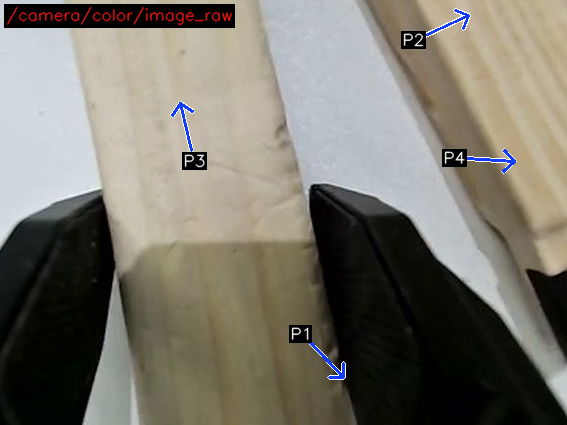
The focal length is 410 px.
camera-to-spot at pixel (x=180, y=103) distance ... 8 centimetres
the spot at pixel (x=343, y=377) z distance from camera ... 8 centimetres
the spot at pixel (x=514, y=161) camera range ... 9 centimetres
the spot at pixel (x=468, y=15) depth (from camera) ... 9 centimetres
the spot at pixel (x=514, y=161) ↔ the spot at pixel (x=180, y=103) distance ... 7 centimetres
